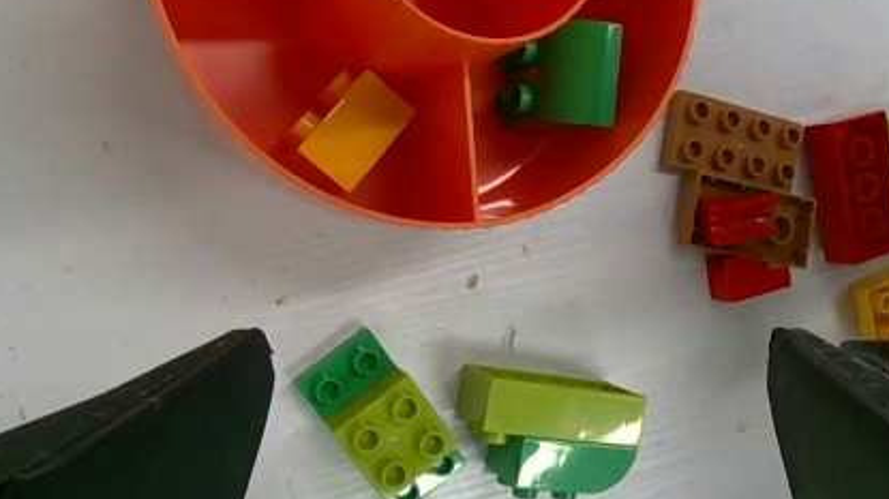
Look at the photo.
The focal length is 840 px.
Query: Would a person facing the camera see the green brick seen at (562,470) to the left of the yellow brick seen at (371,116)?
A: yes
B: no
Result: A
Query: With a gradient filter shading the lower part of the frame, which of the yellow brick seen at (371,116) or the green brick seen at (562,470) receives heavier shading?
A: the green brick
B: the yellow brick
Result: A
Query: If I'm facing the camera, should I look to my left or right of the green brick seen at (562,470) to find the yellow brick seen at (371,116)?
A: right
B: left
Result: A
